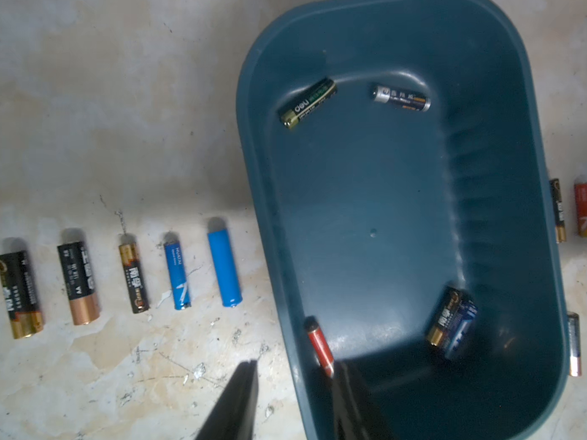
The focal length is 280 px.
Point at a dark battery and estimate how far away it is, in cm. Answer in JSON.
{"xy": [13, 263], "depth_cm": 16.8}
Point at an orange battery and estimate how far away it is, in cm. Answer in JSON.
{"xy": [584, 189], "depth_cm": 23.9}
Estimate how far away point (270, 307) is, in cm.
20.5
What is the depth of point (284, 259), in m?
0.198
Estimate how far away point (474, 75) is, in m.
0.188
